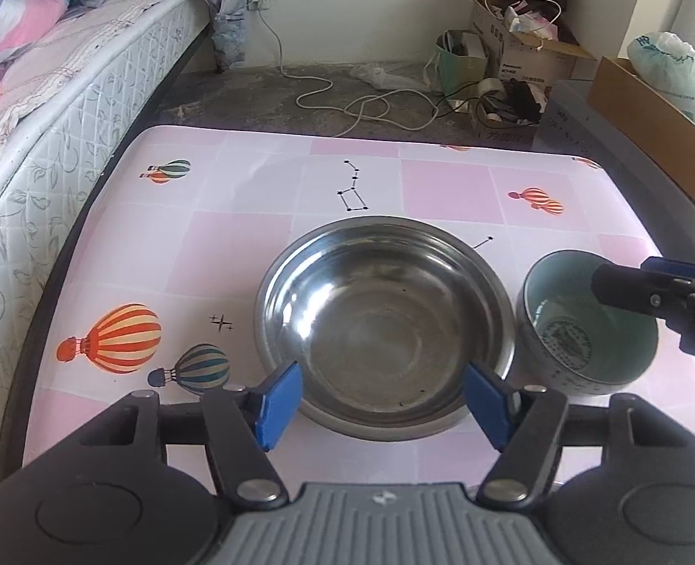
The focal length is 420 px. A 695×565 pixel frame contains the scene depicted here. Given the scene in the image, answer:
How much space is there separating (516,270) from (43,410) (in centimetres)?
41.7

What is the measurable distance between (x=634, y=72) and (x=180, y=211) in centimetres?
92.0

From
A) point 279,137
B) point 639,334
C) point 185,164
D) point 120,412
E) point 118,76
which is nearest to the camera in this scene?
point 120,412

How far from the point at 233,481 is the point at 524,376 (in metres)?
0.270

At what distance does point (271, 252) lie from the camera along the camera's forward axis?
35.8 centimetres

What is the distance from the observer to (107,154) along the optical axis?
0.767 meters

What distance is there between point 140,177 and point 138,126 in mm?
638

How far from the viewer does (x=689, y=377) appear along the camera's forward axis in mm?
277

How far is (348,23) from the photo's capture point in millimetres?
1453

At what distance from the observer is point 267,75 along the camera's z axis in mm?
1538

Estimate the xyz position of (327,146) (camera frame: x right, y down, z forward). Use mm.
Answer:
(-25, -155, 462)

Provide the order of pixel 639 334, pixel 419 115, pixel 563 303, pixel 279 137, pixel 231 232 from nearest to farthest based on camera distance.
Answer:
pixel 639 334 → pixel 563 303 → pixel 231 232 → pixel 279 137 → pixel 419 115

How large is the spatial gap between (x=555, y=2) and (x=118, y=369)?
5.201 feet

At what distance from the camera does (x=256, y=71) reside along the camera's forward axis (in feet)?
5.088

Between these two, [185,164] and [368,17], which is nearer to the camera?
[185,164]

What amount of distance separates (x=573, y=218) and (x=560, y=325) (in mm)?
154

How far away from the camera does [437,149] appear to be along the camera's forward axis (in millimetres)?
463

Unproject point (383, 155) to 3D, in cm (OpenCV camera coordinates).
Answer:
(3.9, -14.1, 45.2)

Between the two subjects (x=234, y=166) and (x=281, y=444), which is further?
(x=234, y=166)

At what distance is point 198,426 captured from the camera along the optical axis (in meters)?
0.088

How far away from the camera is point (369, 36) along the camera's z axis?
1498mm

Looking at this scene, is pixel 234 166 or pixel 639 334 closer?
pixel 639 334

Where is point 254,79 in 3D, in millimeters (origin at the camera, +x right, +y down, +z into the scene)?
(-389, -809, 1517)
